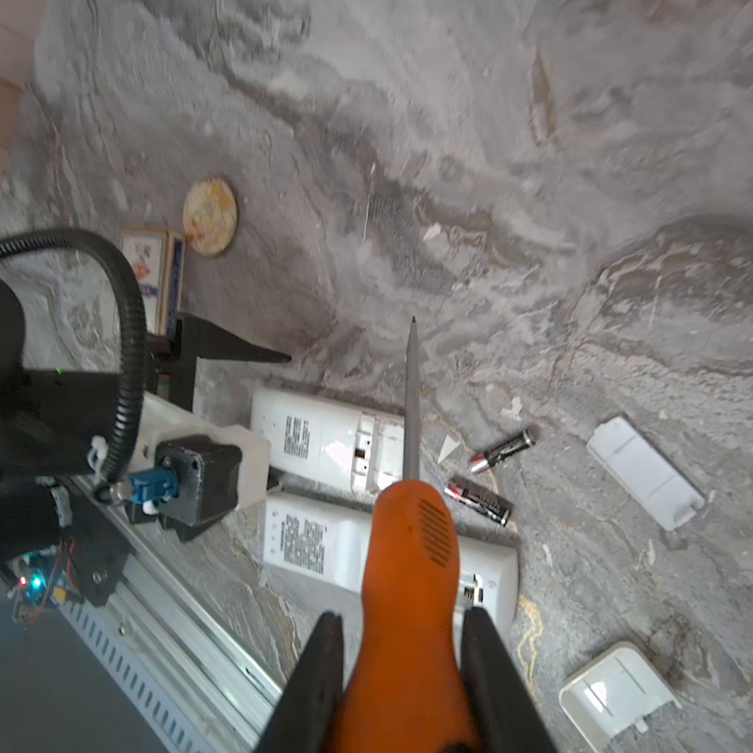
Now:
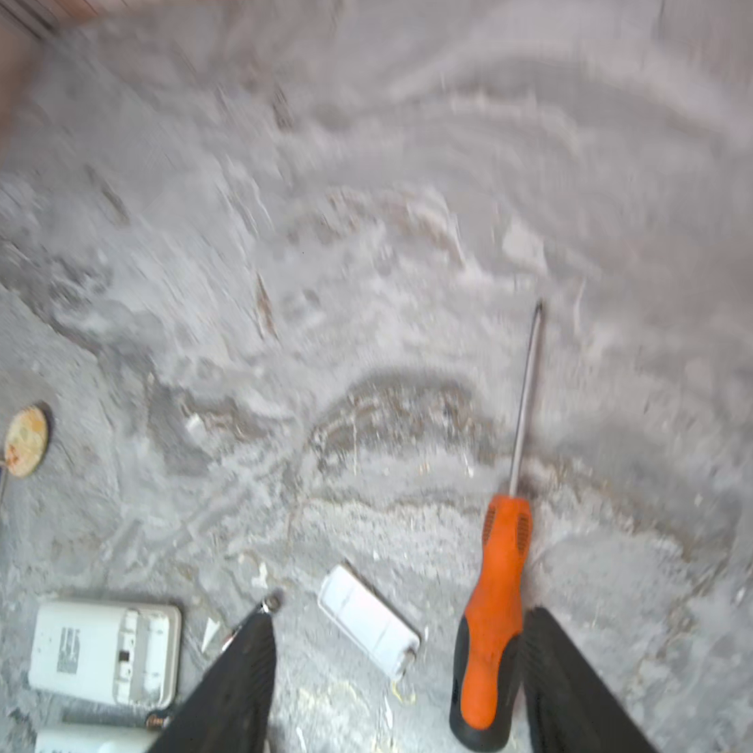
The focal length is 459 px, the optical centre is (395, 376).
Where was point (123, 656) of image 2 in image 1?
[358, 453]
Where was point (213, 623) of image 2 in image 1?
[452, 441]
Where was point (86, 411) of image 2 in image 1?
[284, 196]
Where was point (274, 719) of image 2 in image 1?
[518, 532]
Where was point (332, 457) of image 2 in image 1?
[621, 304]
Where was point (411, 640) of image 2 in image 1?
[694, 498]
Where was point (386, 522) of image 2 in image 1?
[682, 385]
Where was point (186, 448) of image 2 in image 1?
[422, 261]
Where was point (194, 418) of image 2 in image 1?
[434, 228]
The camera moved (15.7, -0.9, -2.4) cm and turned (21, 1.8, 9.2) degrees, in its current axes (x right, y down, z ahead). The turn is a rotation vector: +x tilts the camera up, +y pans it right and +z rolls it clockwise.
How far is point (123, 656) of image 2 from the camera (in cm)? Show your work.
Same point in image 1: (358, 453)
Lens distortion: small, but non-square pixels can throw off triangulation
Estimated depth ≈ 29.2 cm
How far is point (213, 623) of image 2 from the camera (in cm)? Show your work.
Same point in image 1: (452, 441)
Lens distortion: small, but non-square pixels can throw off triangulation
Estimated depth ≈ 28.9 cm
